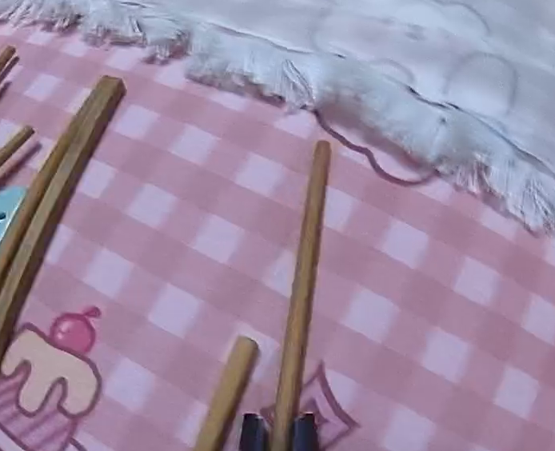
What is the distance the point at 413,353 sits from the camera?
0.128m

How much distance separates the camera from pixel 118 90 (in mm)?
165

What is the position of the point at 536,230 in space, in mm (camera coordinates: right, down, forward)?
(82, -1, 142)

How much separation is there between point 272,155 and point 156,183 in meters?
0.037

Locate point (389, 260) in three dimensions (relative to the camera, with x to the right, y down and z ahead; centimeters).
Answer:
(3.2, 1.0, 13.9)

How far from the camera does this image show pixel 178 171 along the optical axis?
0.502 feet

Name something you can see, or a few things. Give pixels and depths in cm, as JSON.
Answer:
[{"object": "shorter-looking stick", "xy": [223, 398], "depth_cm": 12.2}, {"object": "bench", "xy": [475, 326], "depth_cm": 13.1}, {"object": "white fringed cloth", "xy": [354, 13], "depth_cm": 17.8}]

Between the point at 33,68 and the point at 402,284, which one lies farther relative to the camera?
the point at 33,68

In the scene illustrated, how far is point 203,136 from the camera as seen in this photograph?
0.520 feet

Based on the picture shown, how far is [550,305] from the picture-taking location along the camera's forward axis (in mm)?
133

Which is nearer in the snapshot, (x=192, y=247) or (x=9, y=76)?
(x=192, y=247)

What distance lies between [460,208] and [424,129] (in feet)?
0.089

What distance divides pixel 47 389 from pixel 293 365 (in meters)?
0.071

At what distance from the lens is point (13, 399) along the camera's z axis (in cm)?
12.3

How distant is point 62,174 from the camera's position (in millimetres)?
149

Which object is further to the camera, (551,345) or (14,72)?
(14,72)

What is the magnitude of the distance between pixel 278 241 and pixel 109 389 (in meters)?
0.064

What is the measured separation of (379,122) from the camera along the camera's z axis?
0.150 meters
